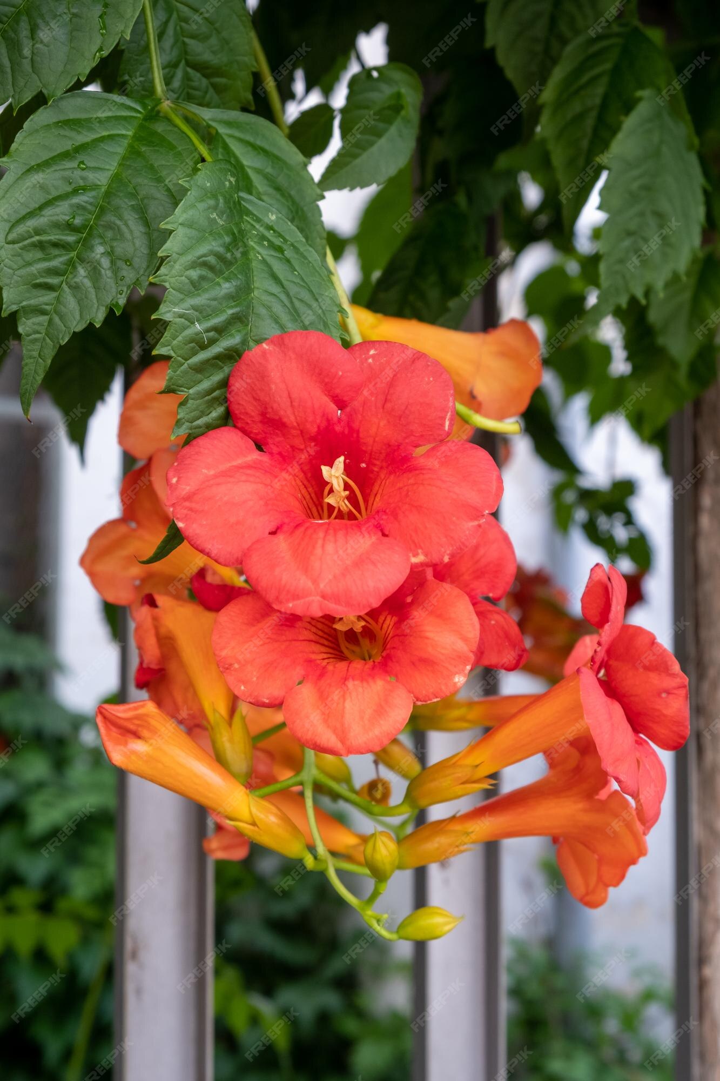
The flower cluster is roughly 5.9 inches across.
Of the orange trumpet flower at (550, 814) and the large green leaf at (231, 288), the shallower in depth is the large green leaf.
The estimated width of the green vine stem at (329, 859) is 0.1 inches.
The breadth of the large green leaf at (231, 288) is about 1.5 inches.
